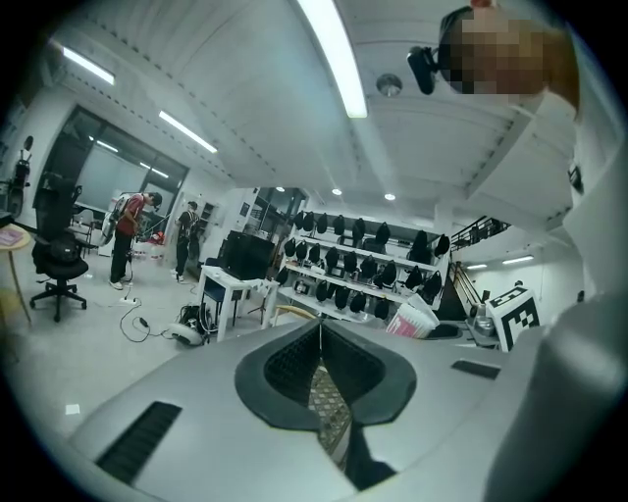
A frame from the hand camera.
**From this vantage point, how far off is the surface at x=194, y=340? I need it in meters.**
0.946 meters

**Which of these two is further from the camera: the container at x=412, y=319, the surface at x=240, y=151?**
the surface at x=240, y=151

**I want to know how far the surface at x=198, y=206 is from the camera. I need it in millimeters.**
3008 millimeters

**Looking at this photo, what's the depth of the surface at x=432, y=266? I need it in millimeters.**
1347 millimeters

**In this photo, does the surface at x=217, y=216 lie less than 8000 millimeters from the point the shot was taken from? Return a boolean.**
true

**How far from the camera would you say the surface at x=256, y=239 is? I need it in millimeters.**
1471 millimeters

